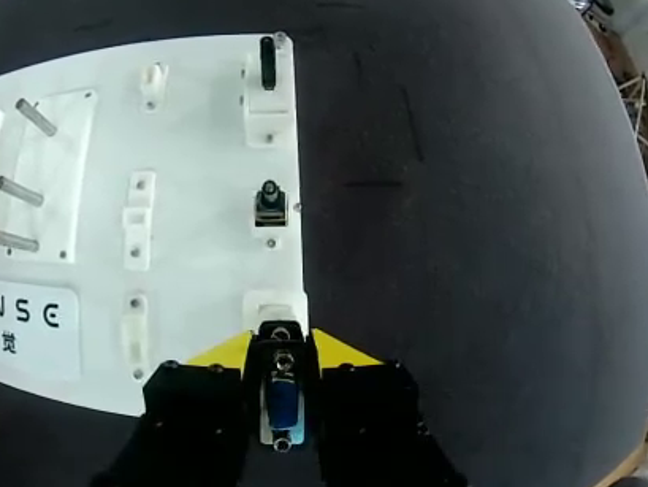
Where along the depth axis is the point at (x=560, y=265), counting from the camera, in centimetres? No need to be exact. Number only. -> 23
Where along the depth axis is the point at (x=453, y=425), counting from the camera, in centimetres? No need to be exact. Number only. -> 19
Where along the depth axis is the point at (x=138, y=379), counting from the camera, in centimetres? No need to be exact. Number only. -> 16
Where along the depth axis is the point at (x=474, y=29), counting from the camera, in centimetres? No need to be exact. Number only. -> 25
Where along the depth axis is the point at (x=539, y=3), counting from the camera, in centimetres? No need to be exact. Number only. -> 29
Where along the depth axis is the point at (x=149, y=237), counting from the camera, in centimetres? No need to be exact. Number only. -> 17
